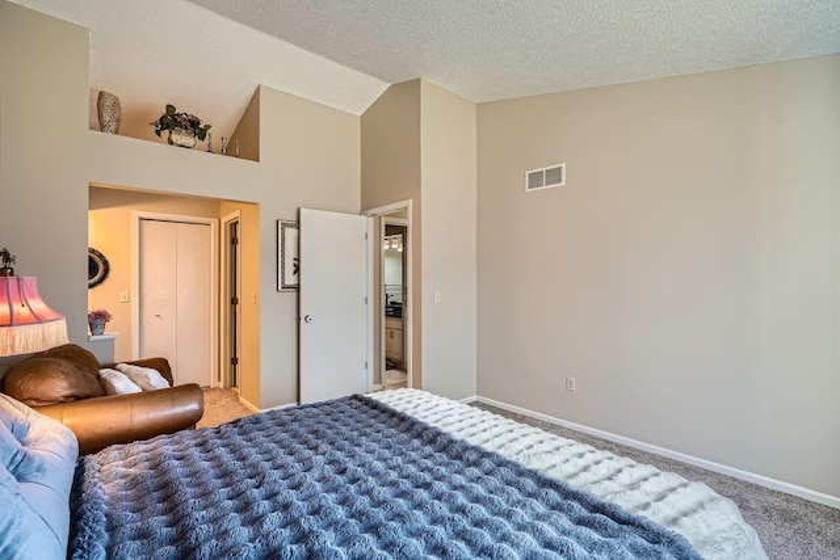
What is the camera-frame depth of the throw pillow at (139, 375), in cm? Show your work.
Edge pixels: (119, 371), (168, 382)
Actual size parallel to the image plane ≈ 31.2 cm
Size in pixels = √((168 - 119)² + (382 - 371)²) = 50 px
Focal length ≈ 410 px
Depth = focal length · actual size / size in pixels = 410 · 31.2 / 50 = 255.8 cm
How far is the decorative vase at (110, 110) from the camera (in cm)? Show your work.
Edge pixels: (108, 92), (108, 133)
Actual size parallel to the image plane ≈ 32.0 cm
Size in pixels = 133 - 92 = 41 px
Depth = focal length · actual size / size in pixels = 410 · 32.0 / 41 = 320.0 cm
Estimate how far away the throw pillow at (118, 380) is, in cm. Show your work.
Edge pixels: (105, 392), (143, 390)
Actual size parallel to the image plane ≈ 21.3 cm
Size in pixels = √((143 - 105)² + (392 - 390)²) = 38 px
Depth = focal length · actual size / size in pixels = 410 · 21.3 / 38 = 229.8 cm
